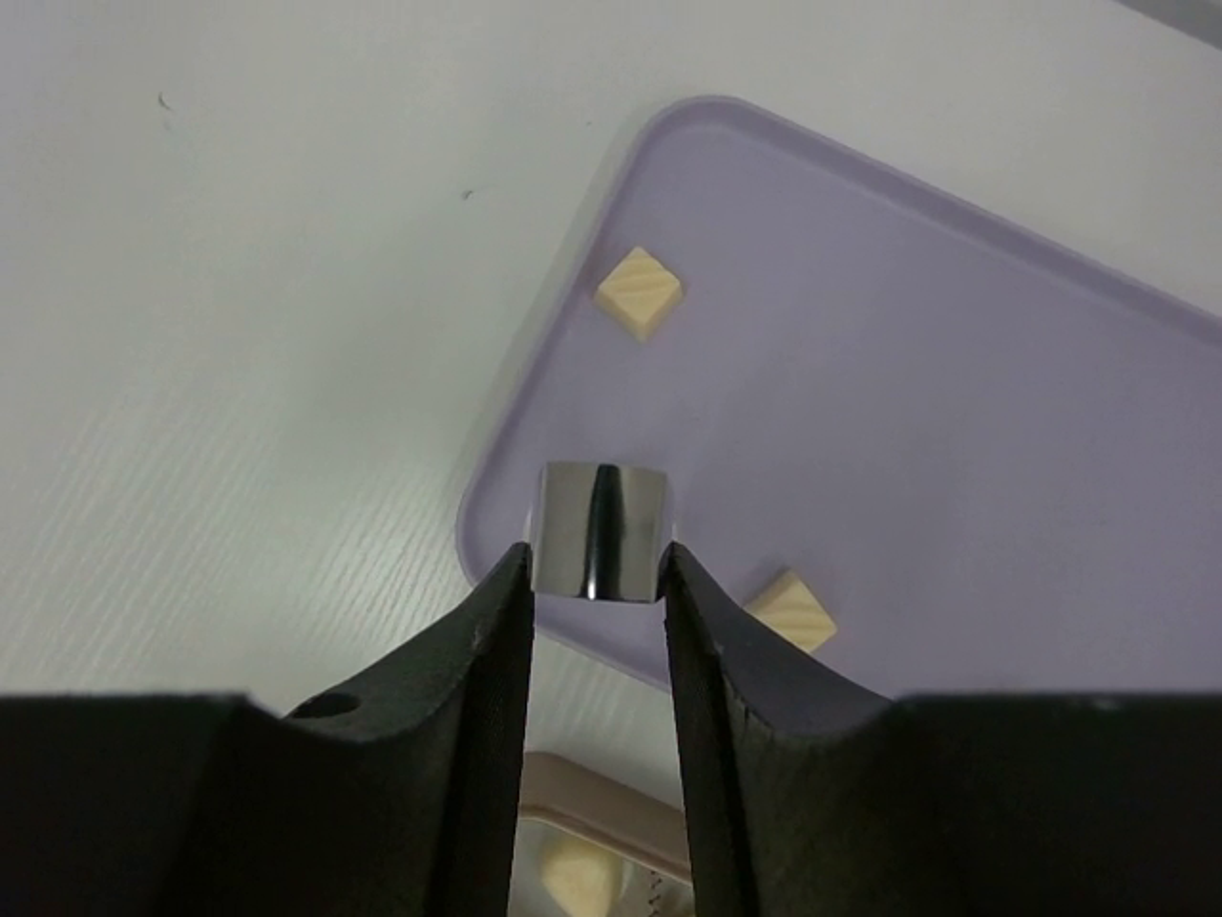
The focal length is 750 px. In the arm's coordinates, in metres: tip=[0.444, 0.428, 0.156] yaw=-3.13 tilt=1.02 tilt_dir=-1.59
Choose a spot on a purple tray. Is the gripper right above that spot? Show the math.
Purple tray: at (902, 402)
Where the gripper would land: (597, 564)
Gap right in the image ≈ 0.125 m
Gap up in the image ≈ 0.066 m
Image right, in the arm's axes = (cos(yaw), sin(yaw)) = (cos(-3.13), sin(-3.13)) = (-1.000, -0.012)
Image up, in the arm's axes = (-sin(yaw), cos(yaw)) = (0.012, -1.000)
Move = gap right · image right + gap up · image up = 0.125 · (-1.000, -0.012) + 0.066 · (0.012, -1.000) = (-0.124, -0.068) m
New position = tip + move = (0.444, 0.428) + (-0.124, -0.068) = (0.320, 0.360) m
Distance to move = √((-0.124)² + (-0.068)²) = 0.141 m
Lined up (within 0.02 m)? 0.141 ≥ 0.02, so no
